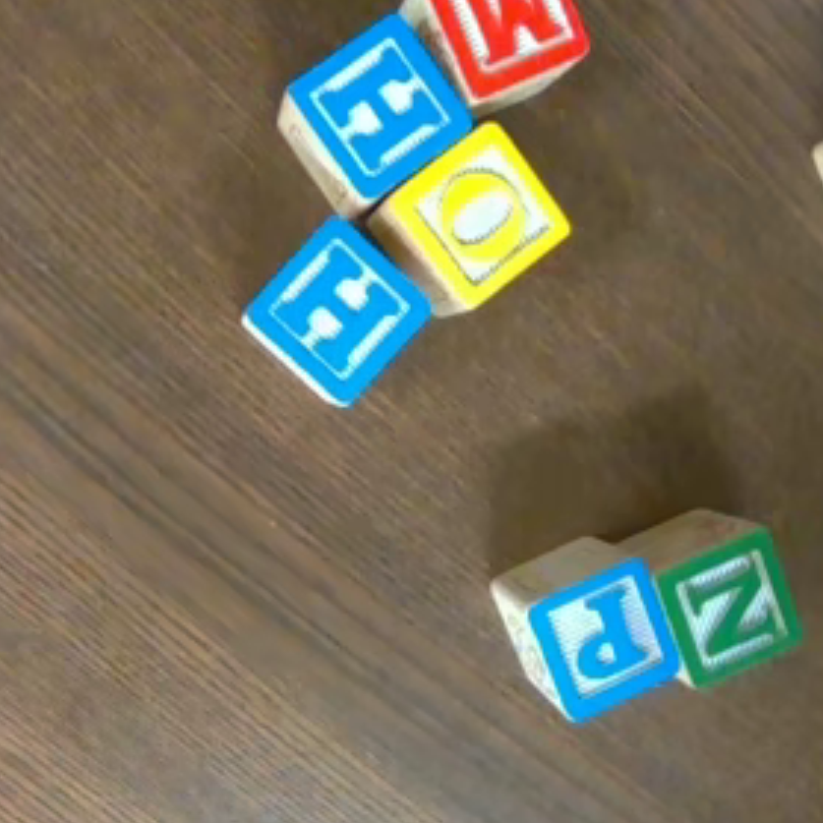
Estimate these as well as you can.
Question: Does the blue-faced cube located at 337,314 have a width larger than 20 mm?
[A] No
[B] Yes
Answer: [B] Yes

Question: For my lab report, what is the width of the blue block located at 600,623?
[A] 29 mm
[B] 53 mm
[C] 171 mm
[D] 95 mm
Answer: [A] 29 mm

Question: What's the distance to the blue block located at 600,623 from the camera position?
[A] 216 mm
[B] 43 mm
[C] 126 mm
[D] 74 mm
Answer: [A] 216 mm

